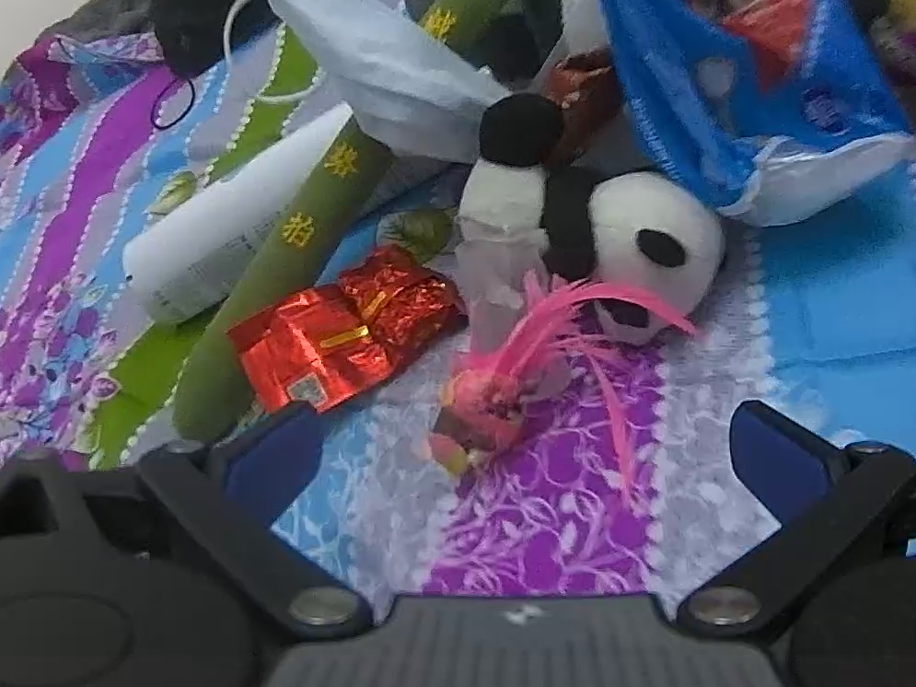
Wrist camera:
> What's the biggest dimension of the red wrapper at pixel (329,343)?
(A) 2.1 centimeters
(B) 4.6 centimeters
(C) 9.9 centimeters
C
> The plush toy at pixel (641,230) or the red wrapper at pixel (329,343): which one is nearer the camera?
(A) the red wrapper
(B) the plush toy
B
